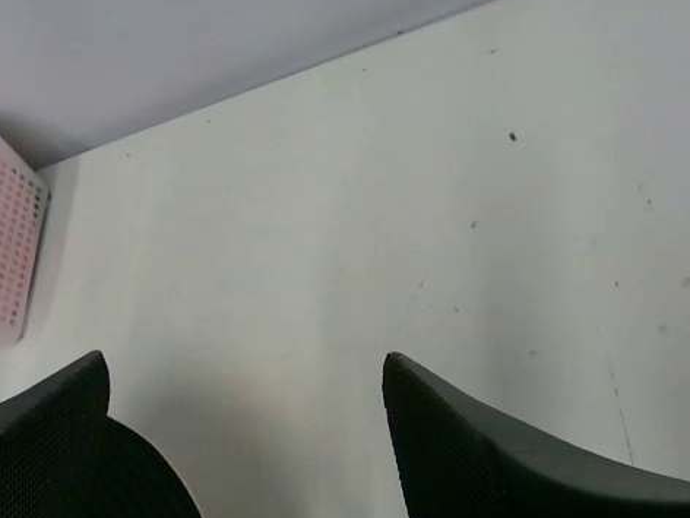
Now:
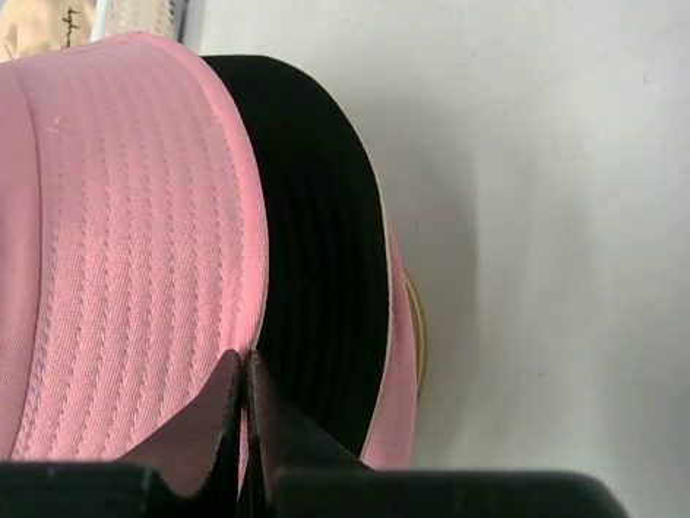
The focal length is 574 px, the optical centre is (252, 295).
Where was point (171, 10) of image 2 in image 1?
[34, 216]
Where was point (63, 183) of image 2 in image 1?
out of view
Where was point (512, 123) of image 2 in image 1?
[332, 485]
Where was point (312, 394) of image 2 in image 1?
out of view
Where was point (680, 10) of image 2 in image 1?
hidden
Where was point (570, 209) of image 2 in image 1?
out of view
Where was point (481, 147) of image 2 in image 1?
[309, 495]
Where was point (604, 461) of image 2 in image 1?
out of view
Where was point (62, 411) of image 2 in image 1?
out of view
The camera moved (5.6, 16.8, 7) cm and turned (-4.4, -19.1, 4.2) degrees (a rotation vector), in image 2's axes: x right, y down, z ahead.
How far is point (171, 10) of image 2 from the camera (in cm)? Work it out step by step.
Match in image 1: (34, 216)
Lens distortion: small
Without the rotation = (34, 216) rotated by (4.4, 19.1, -4.2) degrees = (227, 186)
Parallax in y = 186 - 10 = 176 px
Pixels from centre = 186 - 295 = -109 px
Depth = (focal length * move down - pixels from centre * move ahead) / parallax = (574 * 16.8 - (-109) * 7) / 176 = (9643.2 - (-763)) / 176 = 10406.2 / 176 = 59.1 cm
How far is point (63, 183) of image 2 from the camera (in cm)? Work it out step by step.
Match in image 1: out of view, so can't triangulate
Estimated depth: about 17.0 cm
